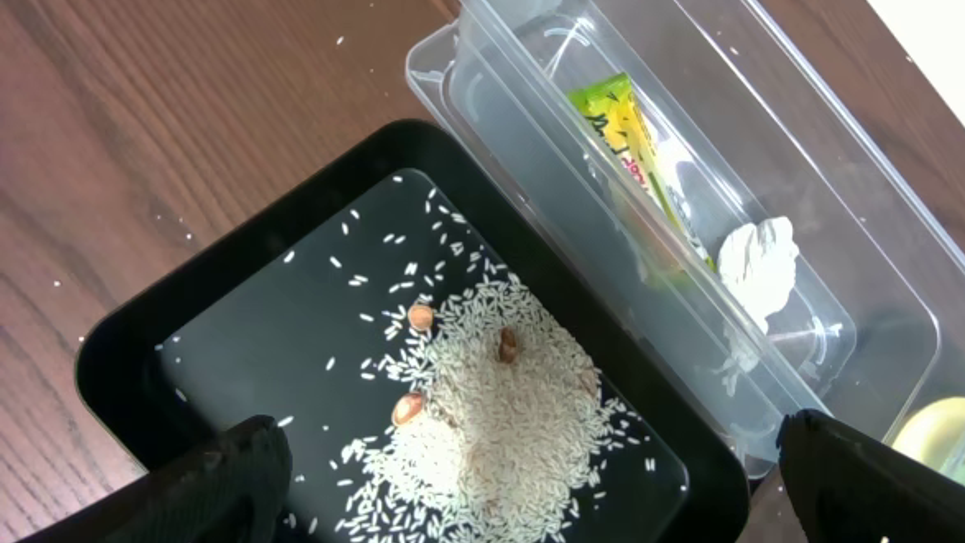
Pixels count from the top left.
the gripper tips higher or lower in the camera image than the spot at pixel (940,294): lower
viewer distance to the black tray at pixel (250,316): 263 mm
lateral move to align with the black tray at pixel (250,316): 139 mm left
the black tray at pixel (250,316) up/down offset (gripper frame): 69 mm down
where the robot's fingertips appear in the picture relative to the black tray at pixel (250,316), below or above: below
